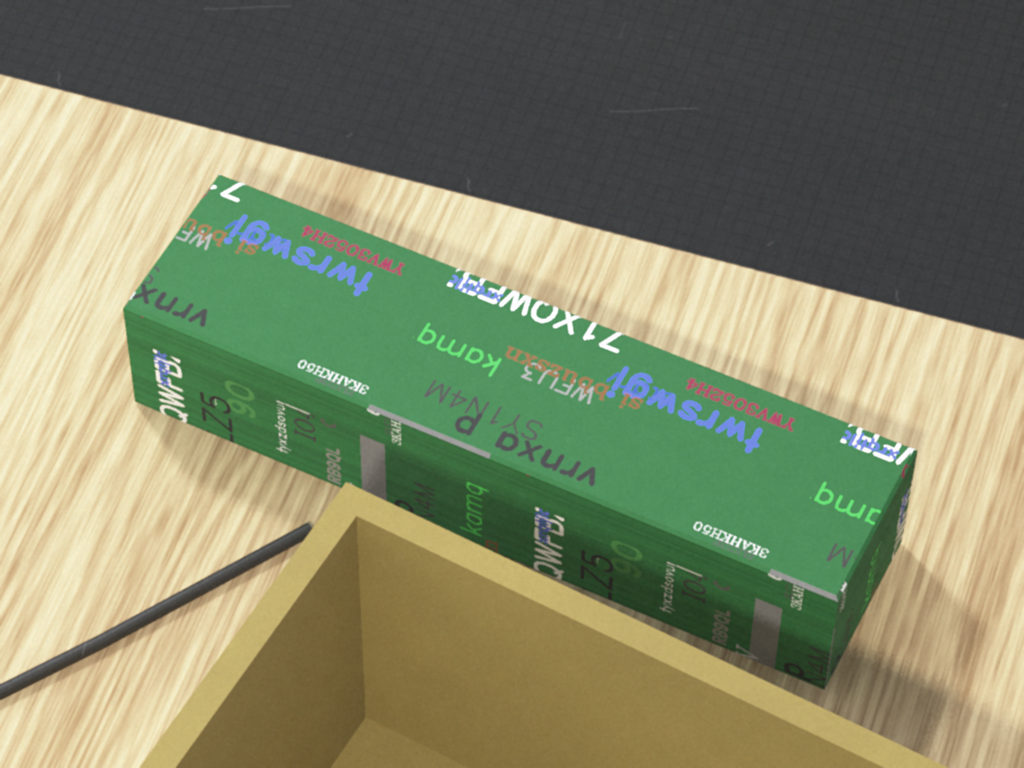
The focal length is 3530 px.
Identify whichever of the point at (918, 164) and the point at (779, 476) lies farther from the camera. point at (918, 164)
Distance from camera to the box located at (521, 427): does it exceed 0.48 metres? Yes.
How far into the scene is the point at (460, 489), counting from the camera (meters)? 0.800
